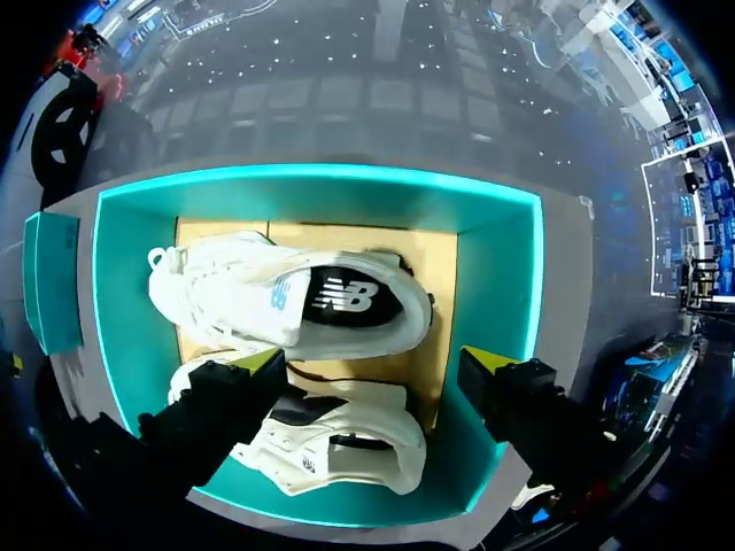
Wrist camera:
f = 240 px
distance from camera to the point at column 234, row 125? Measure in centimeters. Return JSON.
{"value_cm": 25.4}
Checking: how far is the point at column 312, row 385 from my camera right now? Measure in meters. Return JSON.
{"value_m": 0.237}
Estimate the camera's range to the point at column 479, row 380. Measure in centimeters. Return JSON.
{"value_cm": 8.6}
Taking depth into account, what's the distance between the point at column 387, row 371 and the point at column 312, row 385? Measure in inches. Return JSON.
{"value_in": 3.4}
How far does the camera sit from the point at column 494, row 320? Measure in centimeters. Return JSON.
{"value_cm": 17.8}
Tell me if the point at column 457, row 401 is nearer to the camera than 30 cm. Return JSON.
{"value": true}
